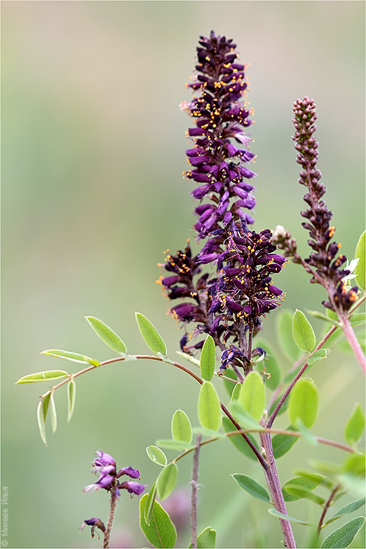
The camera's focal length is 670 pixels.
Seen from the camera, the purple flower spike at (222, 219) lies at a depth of 0.202 metres.
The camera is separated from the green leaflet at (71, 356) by 0.184 metres.
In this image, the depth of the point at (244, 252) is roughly 0.183 metres.
